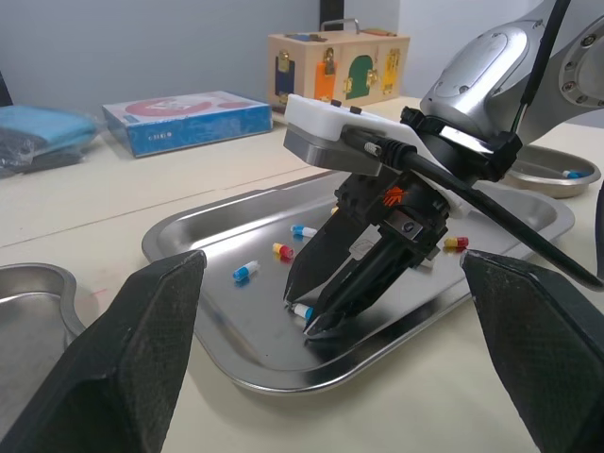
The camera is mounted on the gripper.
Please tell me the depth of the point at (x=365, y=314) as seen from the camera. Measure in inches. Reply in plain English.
From where the picture was taken, the point at (x=365, y=314) is about 9.0 inches away.
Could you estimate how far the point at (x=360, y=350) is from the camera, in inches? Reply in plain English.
Judging by eye, the point at (x=360, y=350) is 7.0 inches from the camera.
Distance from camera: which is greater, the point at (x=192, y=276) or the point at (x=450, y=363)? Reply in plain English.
Of the point at (x=192, y=276) and the point at (x=450, y=363), the one sitting further away is the point at (x=450, y=363).
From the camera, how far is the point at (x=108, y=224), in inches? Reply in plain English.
The distance from the camera to the point at (x=108, y=224) comes out to 13.9 inches.
